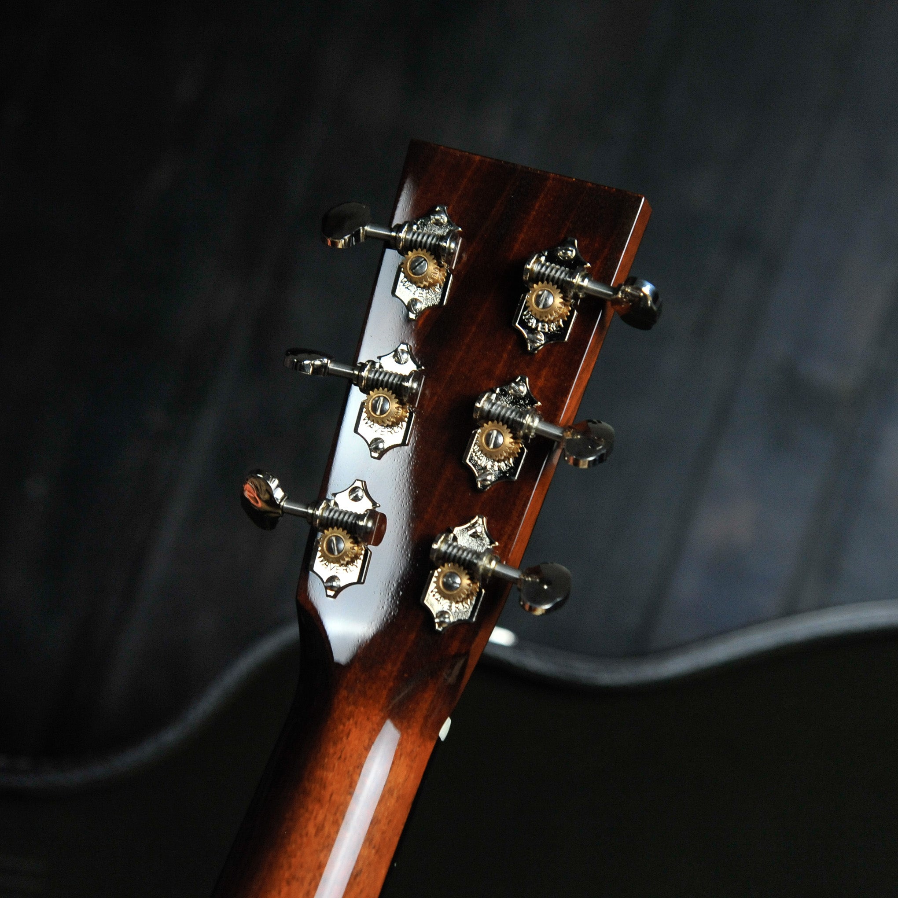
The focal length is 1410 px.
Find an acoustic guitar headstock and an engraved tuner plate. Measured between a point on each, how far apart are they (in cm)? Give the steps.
Acoustic guitar headstock: at (458, 406), depth ≈ 42.4 cm
Engraved tuner plate: at (509, 465), depth ≈ 41.6 cm
Offset in the image plane ≈ 2.3 cm
Depth offset = 42.4 - 41.6 = 0.8 cm
Straight-line distance = sqrt(offset in the image plane^2 + depth offset^2) = sqrt(2.3^2 + 0.8^2) = 2.4 cm
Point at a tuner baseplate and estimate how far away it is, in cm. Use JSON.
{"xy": [473, 598], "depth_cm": 41.2}
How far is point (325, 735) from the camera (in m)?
0.42
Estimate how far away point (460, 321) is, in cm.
42.8
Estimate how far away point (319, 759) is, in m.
0.42
